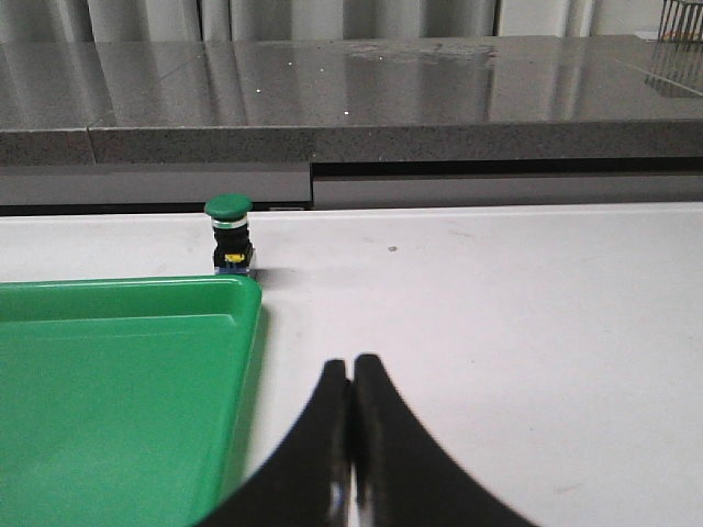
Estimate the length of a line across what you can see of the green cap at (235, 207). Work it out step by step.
Actual size ≈ 3.6 cm
Edge pixels: (205, 207), (252, 207)
Apparent size = 252 − 205 = 47 px
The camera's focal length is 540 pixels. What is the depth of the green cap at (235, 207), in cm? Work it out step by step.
Distance from the camera = focal length × actual size ÷ apparent size = 540 × 3.6 ÷ 47 = 41.4 cm
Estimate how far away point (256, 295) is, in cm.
41.0
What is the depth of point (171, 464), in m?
0.30
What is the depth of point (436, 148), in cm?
56.2
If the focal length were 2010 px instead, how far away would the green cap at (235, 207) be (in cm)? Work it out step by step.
Distance from the camera = focal length × actual size ÷ apparent size = 2010 × 3.6 ÷ 47 = 154.0 cm
